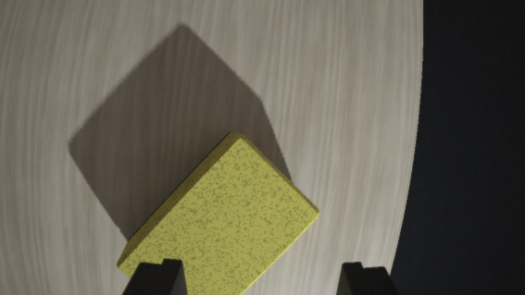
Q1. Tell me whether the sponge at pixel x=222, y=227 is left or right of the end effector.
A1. Left, as far as I can tell.

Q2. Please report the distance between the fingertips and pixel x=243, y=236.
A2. Approximately 6.7 cm.

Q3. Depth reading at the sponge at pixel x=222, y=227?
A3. 14.8 cm from the camera.

